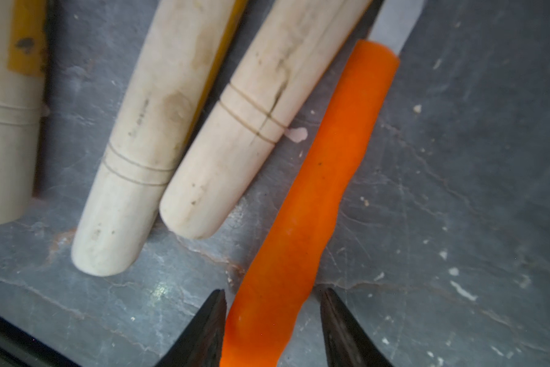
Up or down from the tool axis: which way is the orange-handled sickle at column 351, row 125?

Up.

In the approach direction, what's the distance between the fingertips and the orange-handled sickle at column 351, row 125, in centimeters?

0.8 cm.

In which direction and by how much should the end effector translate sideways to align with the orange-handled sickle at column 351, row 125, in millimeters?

Right by 25 mm.

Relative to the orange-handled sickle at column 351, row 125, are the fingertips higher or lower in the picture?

Lower.

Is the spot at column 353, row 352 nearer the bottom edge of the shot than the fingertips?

Yes.

